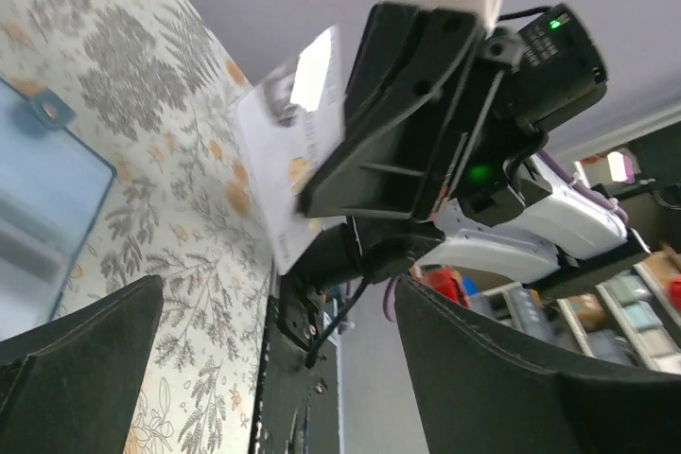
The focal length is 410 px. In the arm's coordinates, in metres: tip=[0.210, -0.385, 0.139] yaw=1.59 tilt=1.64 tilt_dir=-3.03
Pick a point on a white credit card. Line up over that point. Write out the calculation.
White credit card: pixel (289, 113)
Spot straight below the gripper: (78, 374)
Offset right in the image ≈ -0.040 m, after correcting for the viewing angle (in raw pixels, the point is right of the landing spot)
Offset up in the image ≈ 0.030 m
Image right, in the arm's axes = (cos(yaw), sin(yaw)) = (cos(1.59), sin(1.59)) = (-0.019, 1.000)
Image up, in the arm's axes = (-sin(yaw), cos(yaw)) = (-1.000, -0.019)
Move = offset right * image right + offset up * image up = -0.040 * (-0.019, 1.000) + 0.030 * (-1.000, -0.019) = (-0.029, -0.041) m
New position = tip + move = (0.210, -0.385) + (-0.029, -0.041) = (0.181, -0.426) m
Length of the move = sqrt((-0.029)^2 + (-0.041)^2) = 0.050 m
Lined up before moving (within 0.02 m)? 0.050 >= 0.02, so no
